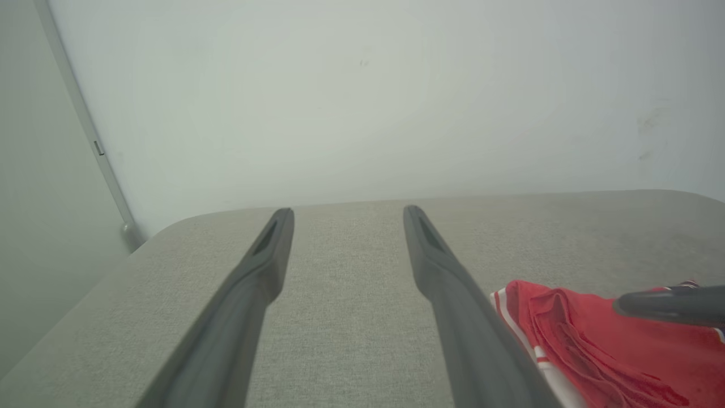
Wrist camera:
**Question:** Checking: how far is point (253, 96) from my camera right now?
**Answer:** 24.7 in

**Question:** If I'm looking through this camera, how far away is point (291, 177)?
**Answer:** 27.9 in

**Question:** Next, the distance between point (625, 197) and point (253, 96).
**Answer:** 31.1 in

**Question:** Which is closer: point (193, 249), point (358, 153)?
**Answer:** point (193, 249)

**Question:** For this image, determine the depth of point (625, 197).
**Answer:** 19.9 in

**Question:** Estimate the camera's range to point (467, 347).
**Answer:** 2.4 in

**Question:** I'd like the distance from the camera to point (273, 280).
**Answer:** 3.1 in

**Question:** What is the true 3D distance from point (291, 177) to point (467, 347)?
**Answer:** 27.0 in

